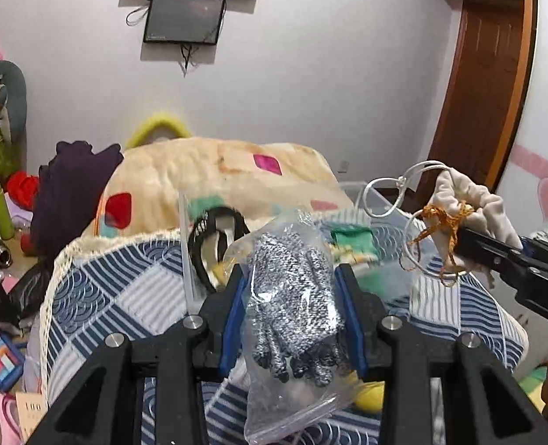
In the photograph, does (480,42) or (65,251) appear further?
(480,42)

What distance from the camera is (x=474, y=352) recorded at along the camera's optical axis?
55 mm

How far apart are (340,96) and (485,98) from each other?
3.912 feet

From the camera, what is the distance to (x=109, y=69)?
1063mm

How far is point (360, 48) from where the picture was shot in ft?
4.730

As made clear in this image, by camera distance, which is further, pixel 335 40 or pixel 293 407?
pixel 335 40

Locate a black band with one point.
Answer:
[214, 236]

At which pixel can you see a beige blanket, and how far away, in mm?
(214, 171), 700 mm

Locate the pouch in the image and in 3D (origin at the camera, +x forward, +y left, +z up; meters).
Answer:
(475, 206), at (0.143, -0.134, 0.009)

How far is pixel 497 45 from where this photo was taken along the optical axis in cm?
117.0

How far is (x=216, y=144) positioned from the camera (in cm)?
80.2

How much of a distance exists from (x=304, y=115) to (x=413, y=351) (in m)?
1.712

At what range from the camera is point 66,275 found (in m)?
0.249

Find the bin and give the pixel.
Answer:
[188,254]

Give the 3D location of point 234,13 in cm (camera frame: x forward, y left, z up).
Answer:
(111.9, 23.5, 110.9)

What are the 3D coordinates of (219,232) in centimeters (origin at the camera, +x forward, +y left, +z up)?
(26.1, 5.3, -1.0)

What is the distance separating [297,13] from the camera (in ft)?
3.962

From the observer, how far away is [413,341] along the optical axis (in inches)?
2.55

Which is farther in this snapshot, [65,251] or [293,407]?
[65,251]

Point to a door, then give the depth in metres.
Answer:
(475, 96), 1.500 metres

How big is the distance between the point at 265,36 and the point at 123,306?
4.954 feet

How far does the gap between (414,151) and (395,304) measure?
2.267m
